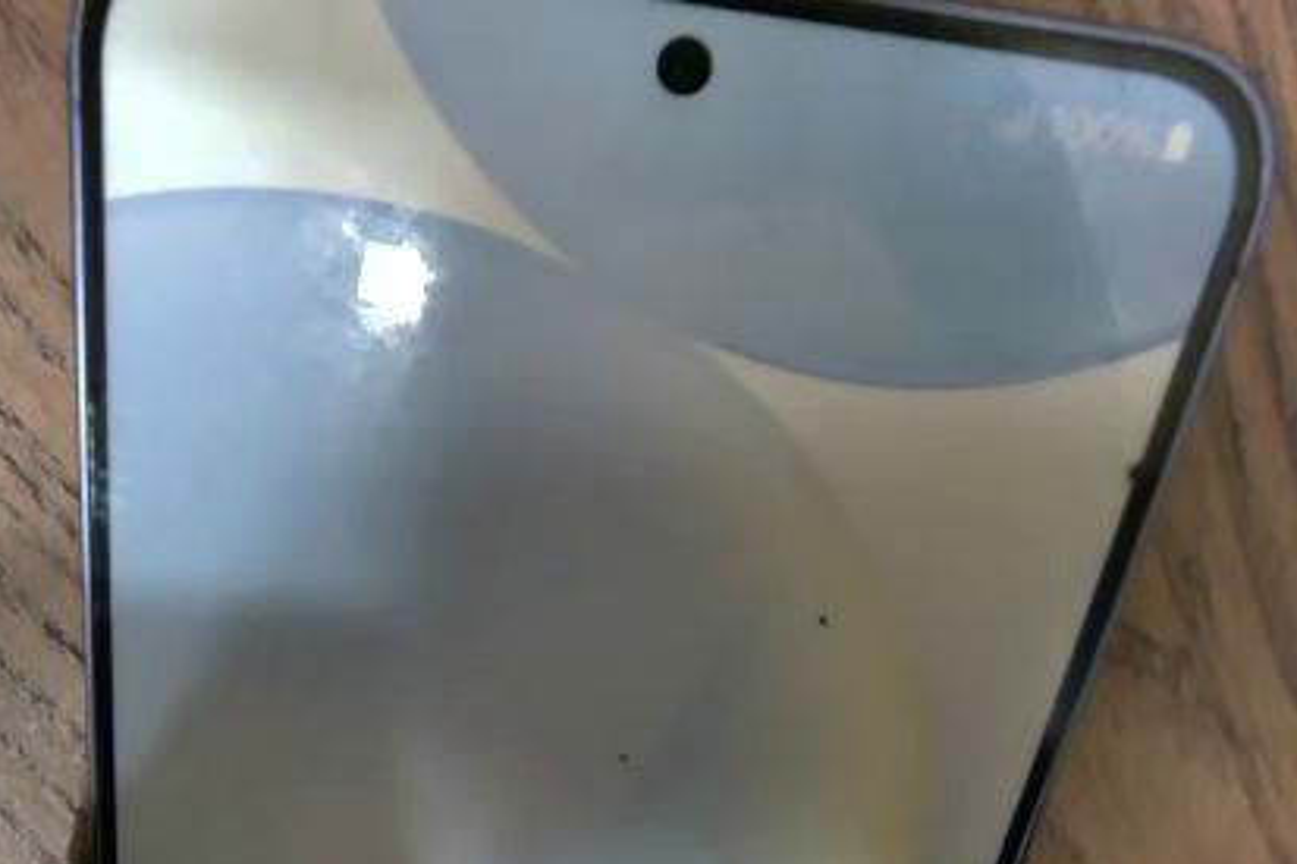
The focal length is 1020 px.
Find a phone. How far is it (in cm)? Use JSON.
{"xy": [651, 318], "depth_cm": 6.6}
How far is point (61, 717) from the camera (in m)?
0.091
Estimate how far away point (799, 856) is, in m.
0.079
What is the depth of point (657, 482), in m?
0.070
